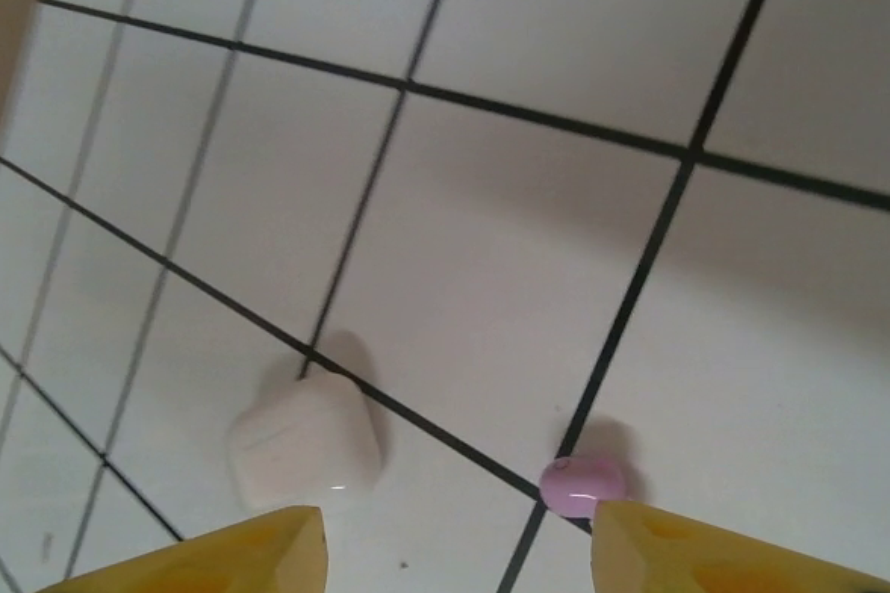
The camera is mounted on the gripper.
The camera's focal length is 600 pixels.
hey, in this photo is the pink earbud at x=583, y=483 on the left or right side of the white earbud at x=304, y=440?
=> right
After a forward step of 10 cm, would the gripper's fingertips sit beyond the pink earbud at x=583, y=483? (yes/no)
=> yes
